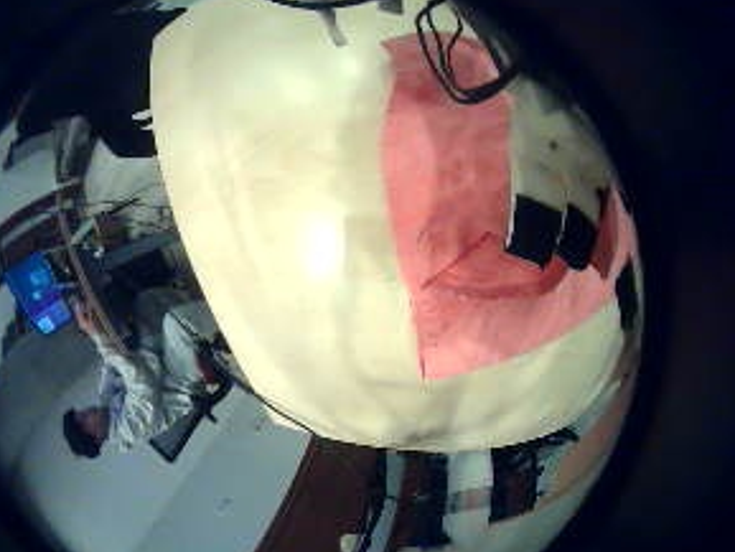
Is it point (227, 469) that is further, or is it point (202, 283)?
point (227, 469)

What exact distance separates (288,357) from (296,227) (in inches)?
6.07

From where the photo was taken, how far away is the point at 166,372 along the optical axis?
49.7cm

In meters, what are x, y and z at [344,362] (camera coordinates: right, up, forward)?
(-0.021, -0.092, 0.192)

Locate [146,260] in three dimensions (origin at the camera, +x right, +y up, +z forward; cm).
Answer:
(-172.8, 22.0, 85.3)

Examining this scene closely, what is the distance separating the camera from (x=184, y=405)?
51.5cm

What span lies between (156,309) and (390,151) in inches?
48.67

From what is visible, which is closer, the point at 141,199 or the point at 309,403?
the point at 309,403

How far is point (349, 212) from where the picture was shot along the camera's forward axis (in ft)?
0.439

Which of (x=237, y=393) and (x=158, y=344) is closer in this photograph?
(x=158, y=344)

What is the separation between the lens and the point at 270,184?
0.128m

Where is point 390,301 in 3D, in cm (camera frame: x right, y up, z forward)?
(1.9, -2.0, 15.8)

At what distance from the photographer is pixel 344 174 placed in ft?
0.407

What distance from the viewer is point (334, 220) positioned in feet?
0.448

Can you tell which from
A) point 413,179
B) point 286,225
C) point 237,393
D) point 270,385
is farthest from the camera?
point 237,393

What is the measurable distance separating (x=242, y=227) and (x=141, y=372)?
103.0cm

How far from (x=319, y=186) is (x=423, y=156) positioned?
71 millimetres

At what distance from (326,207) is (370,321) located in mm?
101

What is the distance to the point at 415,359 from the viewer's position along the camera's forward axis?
0.180 m

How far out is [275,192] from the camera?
130 mm

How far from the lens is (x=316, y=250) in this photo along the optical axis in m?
0.147

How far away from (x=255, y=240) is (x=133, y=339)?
49.07 inches

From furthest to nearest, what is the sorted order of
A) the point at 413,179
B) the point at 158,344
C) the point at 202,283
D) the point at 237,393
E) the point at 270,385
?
the point at 237,393
the point at 158,344
the point at 270,385
the point at 202,283
the point at 413,179
